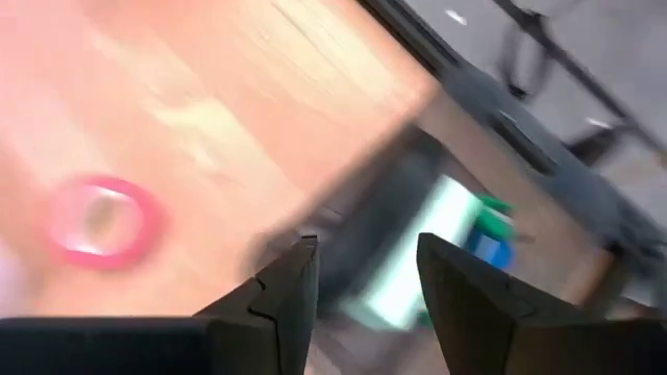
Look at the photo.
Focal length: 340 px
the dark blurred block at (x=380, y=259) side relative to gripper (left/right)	right
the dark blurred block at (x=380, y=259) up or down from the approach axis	down
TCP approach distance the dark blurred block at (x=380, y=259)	0.079 m
